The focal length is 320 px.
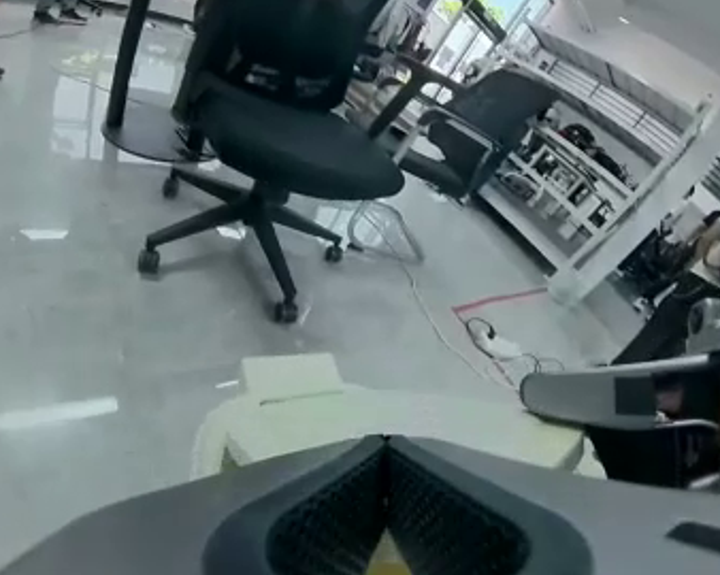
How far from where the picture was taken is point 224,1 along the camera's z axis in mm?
441

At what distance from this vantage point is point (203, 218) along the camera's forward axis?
0.822m

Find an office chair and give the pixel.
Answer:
(282,107)

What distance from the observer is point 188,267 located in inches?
33.30

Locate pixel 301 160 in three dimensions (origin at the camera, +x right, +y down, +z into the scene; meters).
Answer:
(-0.117, -0.250, 0.607)

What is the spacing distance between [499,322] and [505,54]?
2.769m

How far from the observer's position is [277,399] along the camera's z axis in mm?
287

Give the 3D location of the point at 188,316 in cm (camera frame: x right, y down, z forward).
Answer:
(-42.2, 7.1, 74.3)

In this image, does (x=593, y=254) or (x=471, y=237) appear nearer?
(x=471, y=237)

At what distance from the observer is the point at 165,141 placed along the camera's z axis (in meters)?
1.211

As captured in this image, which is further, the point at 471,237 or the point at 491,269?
the point at 471,237

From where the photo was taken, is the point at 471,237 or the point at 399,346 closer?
the point at 399,346

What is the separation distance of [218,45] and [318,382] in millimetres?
879

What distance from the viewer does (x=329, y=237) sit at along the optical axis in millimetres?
1125

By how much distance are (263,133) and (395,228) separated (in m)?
1.127

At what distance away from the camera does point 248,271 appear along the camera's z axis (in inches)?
37.23

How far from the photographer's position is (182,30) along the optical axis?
311.8 centimetres

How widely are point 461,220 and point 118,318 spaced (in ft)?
7.431
